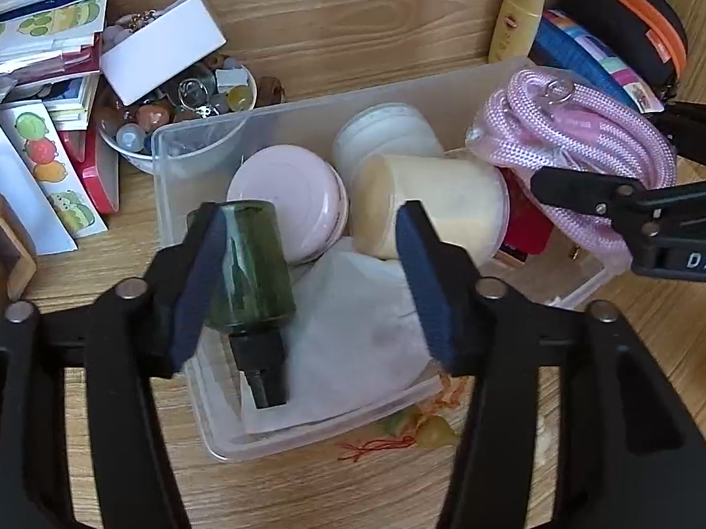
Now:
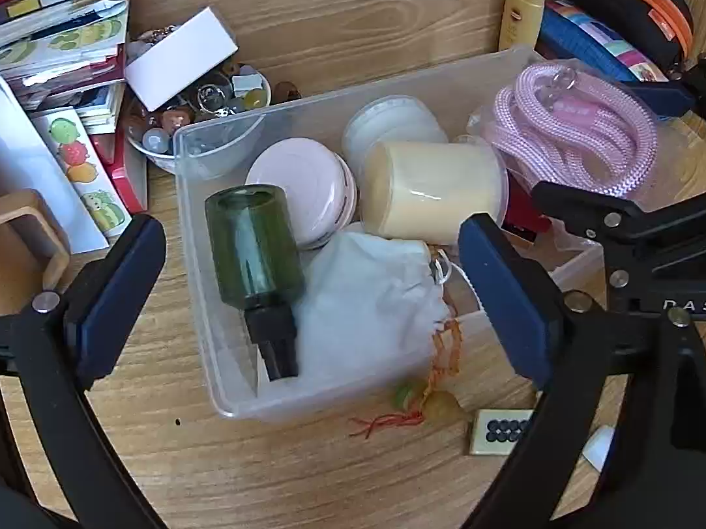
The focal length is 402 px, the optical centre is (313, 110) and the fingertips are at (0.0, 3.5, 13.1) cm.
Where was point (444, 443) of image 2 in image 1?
[434, 465]
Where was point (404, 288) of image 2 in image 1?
[400, 314]
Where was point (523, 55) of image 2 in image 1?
[516, 62]
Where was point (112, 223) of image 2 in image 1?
[81, 224]
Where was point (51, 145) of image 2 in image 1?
[16, 142]
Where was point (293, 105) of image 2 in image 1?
[282, 109]
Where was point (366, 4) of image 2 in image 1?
out of view
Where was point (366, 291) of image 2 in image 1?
[360, 316]
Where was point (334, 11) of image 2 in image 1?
[327, 4]
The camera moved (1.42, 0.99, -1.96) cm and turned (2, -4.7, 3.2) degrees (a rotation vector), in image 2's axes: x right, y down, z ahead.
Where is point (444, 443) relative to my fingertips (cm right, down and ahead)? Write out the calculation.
In image 1: (434, 465)
Lens distortion: too large to triangulate
Estimated depth: about 13.9 cm
Right of the camera: about 6.5 cm
Down from the camera: about 16.5 cm
Offset = (right, down, depth) - fingertips = (6.5, 16.5, 13.9) - (0.0, 3.5, 13.1) = (6.5, 13.0, 0.8) cm
Between the fingers? no
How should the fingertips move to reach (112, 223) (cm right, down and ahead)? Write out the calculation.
In image 1: (81, 224)
Lens distortion: too large to triangulate
Estimated depth: about 24.4 cm
Right of the camera: about -13.8 cm
Down from the camera: about 7.7 cm
Offset = (right, down, depth) - fingertips = (-13.8, 7.7, 24.4) - (0.0, 3.5, 13.1) = (-13.8, 4.2, 11.3) cm
Between the fingers? no
